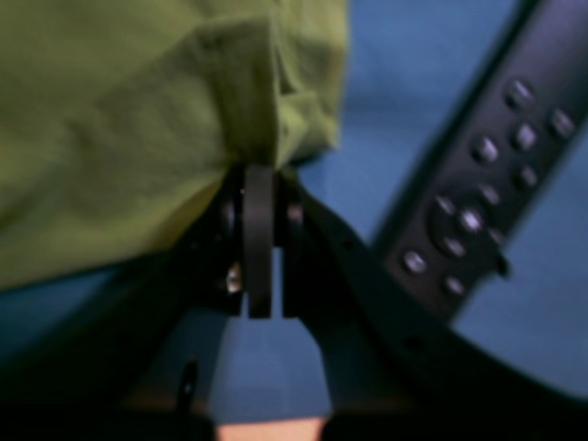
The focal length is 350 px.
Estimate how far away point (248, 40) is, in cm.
9.7
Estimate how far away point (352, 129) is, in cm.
13.3
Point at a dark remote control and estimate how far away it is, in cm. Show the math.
Pixel: (485, 167)
Edge pixels: (464, 100), (563, 157)
Size in the image = √((563 - 464)² + (157 - 100)²) = 114 px
True size ≈ 4.0 cm
Depth = focal length · true size / size in the image = 350 · 4.0 / 114 = 12.3 cm
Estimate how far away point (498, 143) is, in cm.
12.7
